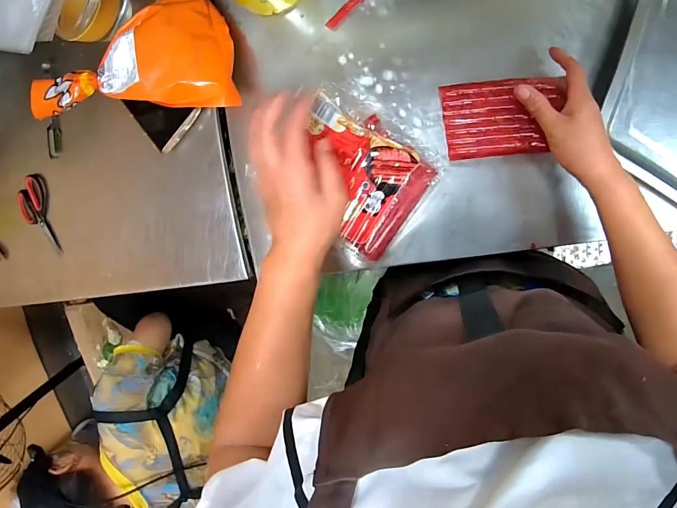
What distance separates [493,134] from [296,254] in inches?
9.01

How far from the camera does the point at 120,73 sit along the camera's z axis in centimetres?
40.2

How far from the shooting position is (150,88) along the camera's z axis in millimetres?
395

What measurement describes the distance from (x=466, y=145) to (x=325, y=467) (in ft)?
1.07

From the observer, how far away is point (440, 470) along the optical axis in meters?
0.19

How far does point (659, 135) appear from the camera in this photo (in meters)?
0.36

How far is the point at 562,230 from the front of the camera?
1.679ft

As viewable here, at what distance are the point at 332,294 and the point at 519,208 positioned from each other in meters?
0.67

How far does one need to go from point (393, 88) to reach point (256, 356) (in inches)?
12.13

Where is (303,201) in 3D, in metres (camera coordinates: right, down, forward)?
(-0.030, -0.044, 0.341)

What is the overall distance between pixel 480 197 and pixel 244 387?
0.31m

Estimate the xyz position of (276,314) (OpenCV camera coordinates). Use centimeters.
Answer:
(-5.6, 5.4, 35.8)

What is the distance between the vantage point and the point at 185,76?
38.9 cm

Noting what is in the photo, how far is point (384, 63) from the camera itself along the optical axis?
40.8 cm

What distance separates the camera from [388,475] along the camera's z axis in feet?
0.66

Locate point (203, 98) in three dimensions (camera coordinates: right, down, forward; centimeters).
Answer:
(-15.0, -16.5, 39.9)

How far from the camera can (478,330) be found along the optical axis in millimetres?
324

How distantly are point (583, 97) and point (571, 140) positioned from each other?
1.91 inches
